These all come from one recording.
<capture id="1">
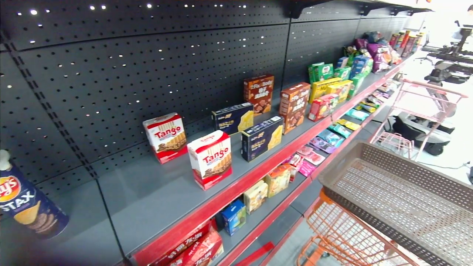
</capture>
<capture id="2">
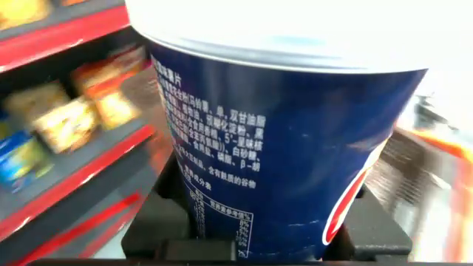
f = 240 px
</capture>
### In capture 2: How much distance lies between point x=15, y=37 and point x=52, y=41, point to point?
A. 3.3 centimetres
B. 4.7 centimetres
B

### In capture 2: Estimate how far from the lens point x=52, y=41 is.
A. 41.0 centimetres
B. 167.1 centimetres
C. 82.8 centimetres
A

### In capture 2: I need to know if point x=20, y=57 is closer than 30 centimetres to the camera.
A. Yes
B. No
B

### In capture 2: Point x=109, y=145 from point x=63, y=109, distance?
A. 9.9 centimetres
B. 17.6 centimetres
B

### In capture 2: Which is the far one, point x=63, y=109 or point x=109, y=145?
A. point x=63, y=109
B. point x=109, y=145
B

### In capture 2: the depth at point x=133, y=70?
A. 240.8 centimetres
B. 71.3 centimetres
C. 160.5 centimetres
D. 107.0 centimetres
B

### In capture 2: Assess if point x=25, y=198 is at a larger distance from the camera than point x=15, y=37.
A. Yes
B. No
A

